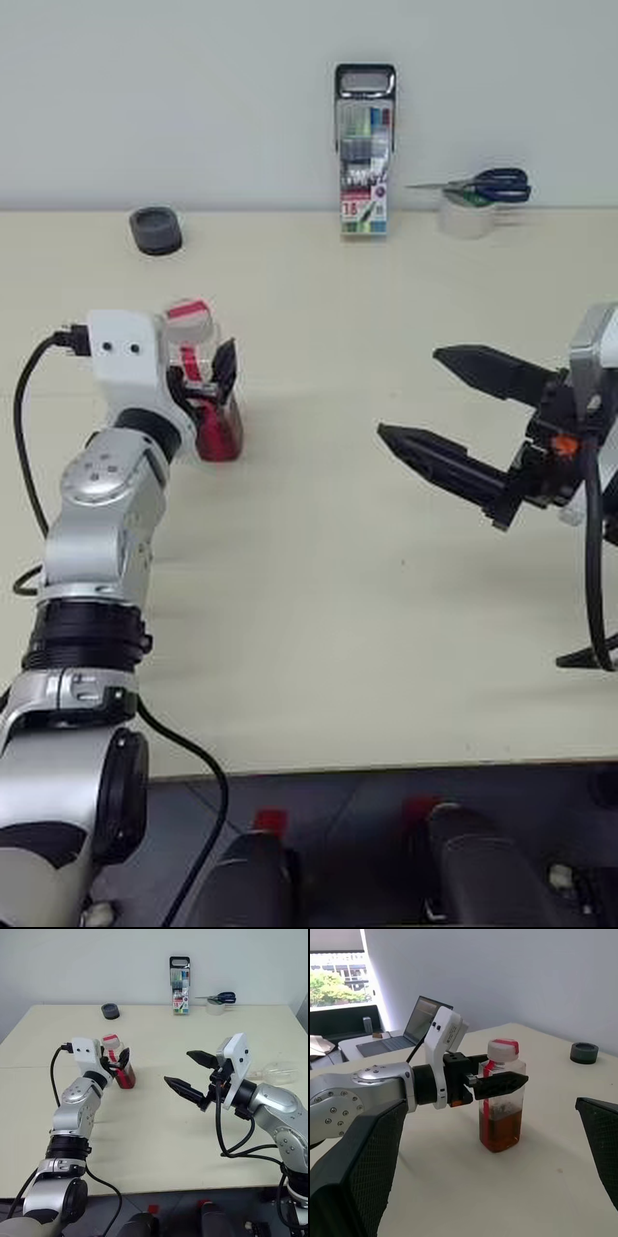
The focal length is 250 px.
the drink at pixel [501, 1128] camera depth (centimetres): 33.8
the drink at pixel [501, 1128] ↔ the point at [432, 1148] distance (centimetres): 10.8
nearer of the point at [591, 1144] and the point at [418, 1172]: point at [591, 1144]
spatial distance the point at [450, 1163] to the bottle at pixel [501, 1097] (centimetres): 11.7
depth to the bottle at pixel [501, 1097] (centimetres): 31.5
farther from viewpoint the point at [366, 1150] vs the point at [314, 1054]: point at [314, 1054]
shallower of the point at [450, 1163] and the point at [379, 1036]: point at [450, 1163]
